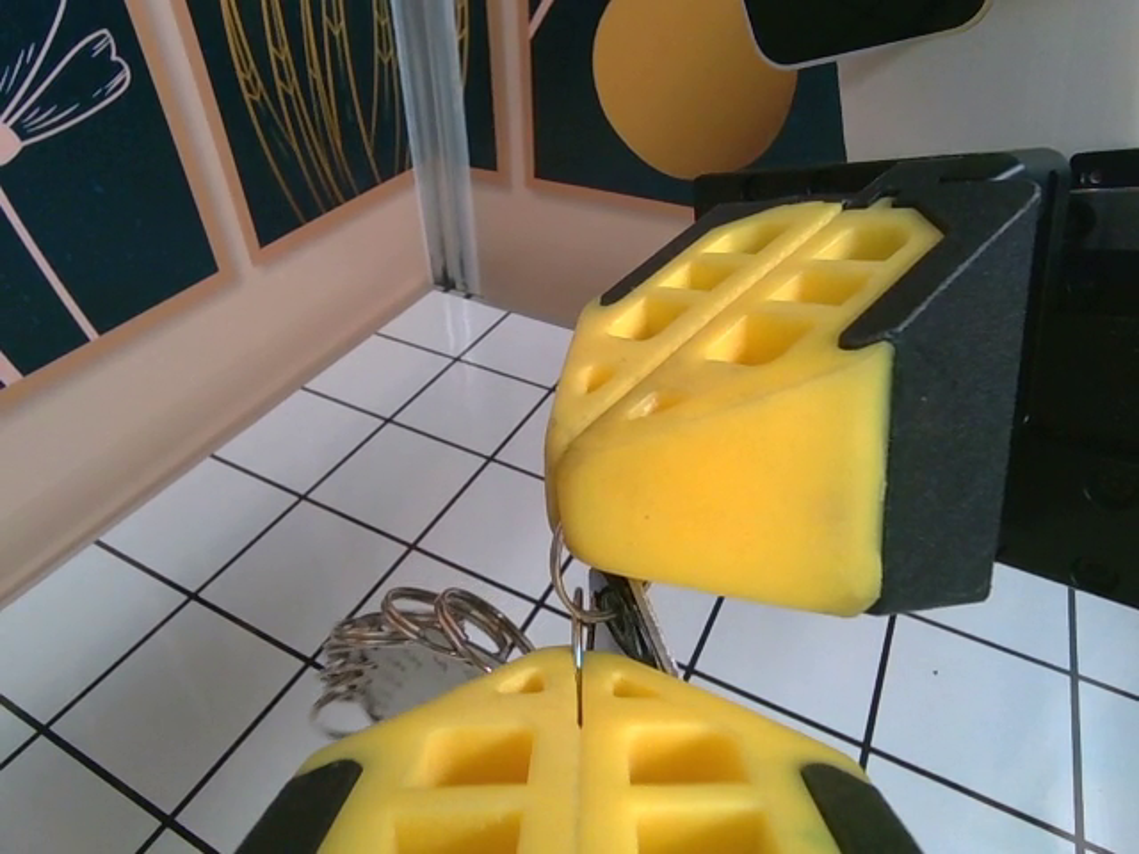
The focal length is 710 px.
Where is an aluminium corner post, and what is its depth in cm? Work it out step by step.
Location: (436, 145)
Edge pixels: (409, 150), (467, 144)
Apparent size = √((467 − 409)² + (150 − 144)²) = 58 px
Actual size ≈ 5.9 cm
Depth = focal length × actual size / apparent size = 710 × 5.9 / 58 = 72.2 cm
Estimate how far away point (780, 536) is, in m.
0.082
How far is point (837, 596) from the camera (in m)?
0.084
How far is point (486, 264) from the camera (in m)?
0.801
